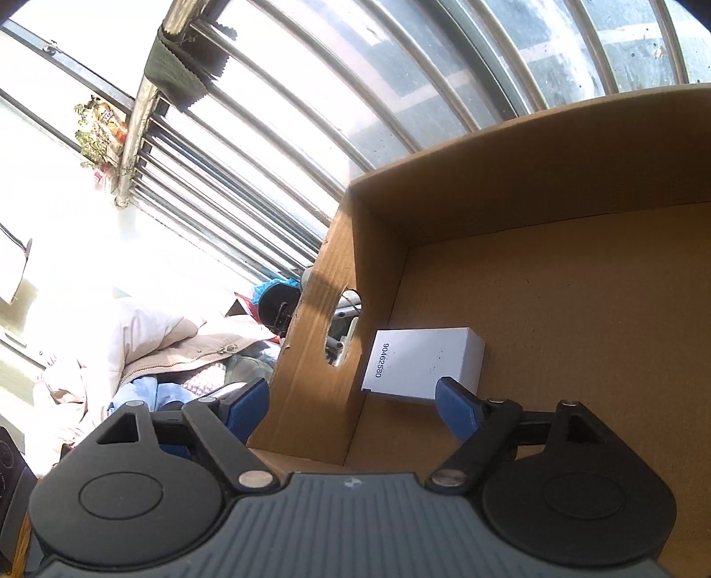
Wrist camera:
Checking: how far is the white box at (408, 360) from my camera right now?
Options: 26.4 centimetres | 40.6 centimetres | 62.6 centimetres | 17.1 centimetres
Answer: 26.4 centimetres
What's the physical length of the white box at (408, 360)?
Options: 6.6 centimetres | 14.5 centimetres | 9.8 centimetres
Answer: 9.8 centimetres
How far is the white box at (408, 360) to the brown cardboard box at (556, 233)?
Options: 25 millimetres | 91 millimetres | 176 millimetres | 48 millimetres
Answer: 176 millimetres
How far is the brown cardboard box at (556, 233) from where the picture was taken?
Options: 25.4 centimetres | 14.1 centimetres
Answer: 25.4 centimetres
